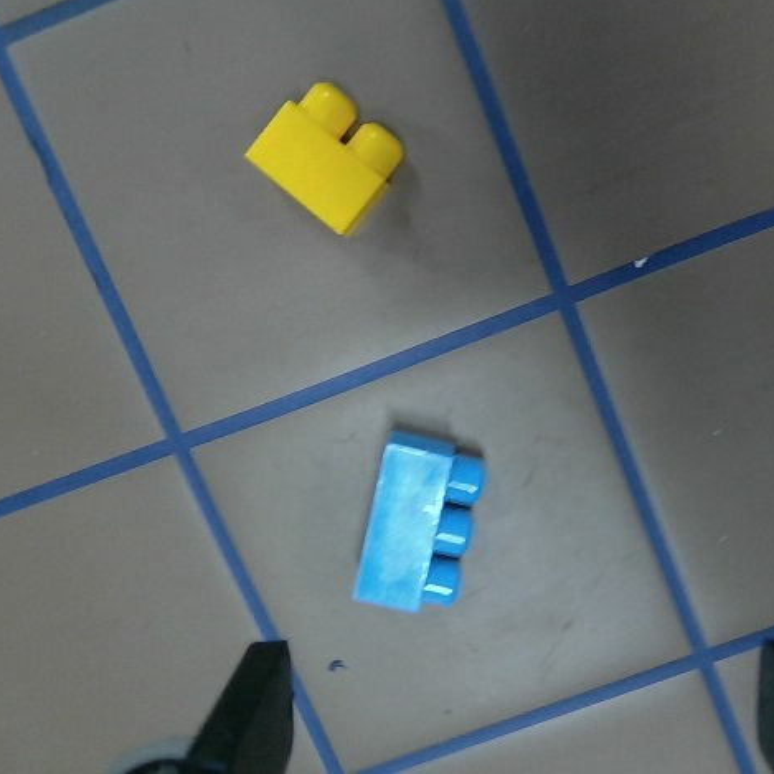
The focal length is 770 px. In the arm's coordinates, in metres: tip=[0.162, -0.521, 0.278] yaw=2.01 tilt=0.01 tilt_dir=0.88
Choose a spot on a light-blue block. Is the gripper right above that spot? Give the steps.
Light-blue block: pixel (420, 530)
Where the gripper would land: (493, 420)
Gap right in the picture ≈ -0.042 m
Gap up in the picture ≈ -0.055 m
Picture right, in the arm's axes = (cos(yaw), sin(yaw)) = (cos(2.01), sin(2.01)) = (-0.425, 0.905)
Picture up, in the arm's axes = (-sin(yaw), cos(yaw)) = (-0.905, -0.425)
Move = gap right × picture right + gap up × picture up = -0.042 × (-0.425, 0.905) + (-0.055) × (-0.905, -0.425) = (0.068, -0.015) m
New position = tip + move = (0.162, -0.521) + (0.068, -0.015) = (0.230, -0.536) m
Distance to move = √(0.068² + (-0.015)²) = 0.070 m
Lined up (within 0.02 m)? 0.070 ≥ 0.02, so no
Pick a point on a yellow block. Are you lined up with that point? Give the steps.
Yellow block: pixel (335, 179)
Where the gripper would land: (493, 420)
Gap right in the picture ≈ -0.080 m
Gap up in the picture ≈ 0.134 m
Picture right, in the arm's axes = (cos(yaw), sin(yaw)) = (cos(2.01), sin(2.01)) = (-0.425, 0.905)
Picture up, in the arm's axes = (-sin(yaw), cos(yaw)) = (-0.905, -0.425)
Move = gap right × picture right + gap up × picture up = -0.080 × (-0.425, 0.905) + 0.134 × (-0.905, -0.425) = (-0.087, -0.129) m
New position = tip + move = (0.162, -0.521) + (-0.087, -0.129) = (0.075, -0.650) m
Distance to move = √((-0.087)² + (-0.129)²) = 0.156 m
Lined up (within 0.02 m)? 0.156 ≥ 0.02, so no
